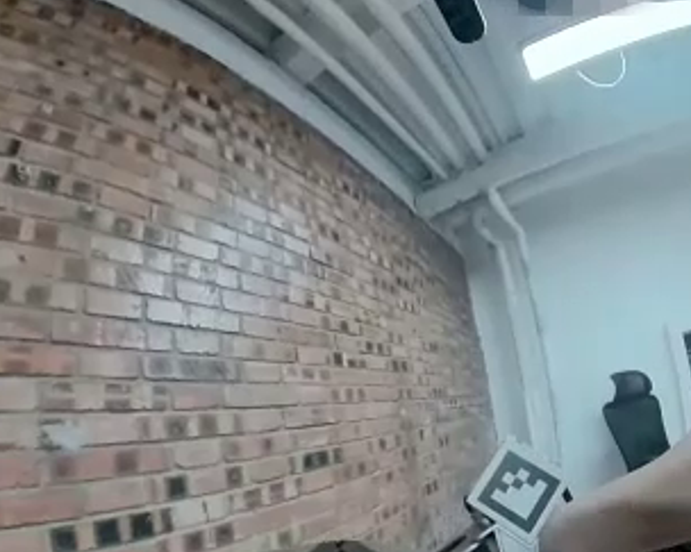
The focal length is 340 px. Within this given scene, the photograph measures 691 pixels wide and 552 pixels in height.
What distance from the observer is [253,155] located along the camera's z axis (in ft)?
3.91

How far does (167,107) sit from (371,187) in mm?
1220

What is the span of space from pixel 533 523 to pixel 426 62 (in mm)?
1860

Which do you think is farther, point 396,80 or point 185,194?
point 396,80

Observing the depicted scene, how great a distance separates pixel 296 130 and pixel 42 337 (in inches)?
51.51

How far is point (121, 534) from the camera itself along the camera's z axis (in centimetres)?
41.8

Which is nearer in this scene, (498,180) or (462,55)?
(462,55)

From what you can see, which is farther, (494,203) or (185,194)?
(494,203)

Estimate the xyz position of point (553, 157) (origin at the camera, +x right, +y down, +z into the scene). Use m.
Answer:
(1.409, -0.868, 2.191)

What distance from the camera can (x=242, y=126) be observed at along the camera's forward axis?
1210 mm

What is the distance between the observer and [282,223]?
3.864ft

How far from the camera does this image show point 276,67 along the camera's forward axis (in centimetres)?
155.3

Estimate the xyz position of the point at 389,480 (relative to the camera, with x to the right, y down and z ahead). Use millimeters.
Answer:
(165, 731, 1080)

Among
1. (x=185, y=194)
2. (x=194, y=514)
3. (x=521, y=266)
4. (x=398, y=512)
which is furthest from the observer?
(x=521, y=266)

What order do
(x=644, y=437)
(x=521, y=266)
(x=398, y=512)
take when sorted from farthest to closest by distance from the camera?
(x=521, y=266), (x=644, y=437), (x=398, y=512)

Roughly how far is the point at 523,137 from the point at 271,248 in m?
2.17

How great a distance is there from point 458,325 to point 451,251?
0.81m

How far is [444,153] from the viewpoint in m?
2.29

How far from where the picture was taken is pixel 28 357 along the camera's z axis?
44.7 centimetres

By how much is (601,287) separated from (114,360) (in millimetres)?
2907

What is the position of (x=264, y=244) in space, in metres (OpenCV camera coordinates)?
(-0.247, -0.102, 1.061)

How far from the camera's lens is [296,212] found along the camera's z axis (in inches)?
49.87

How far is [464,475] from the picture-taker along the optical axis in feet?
5.38
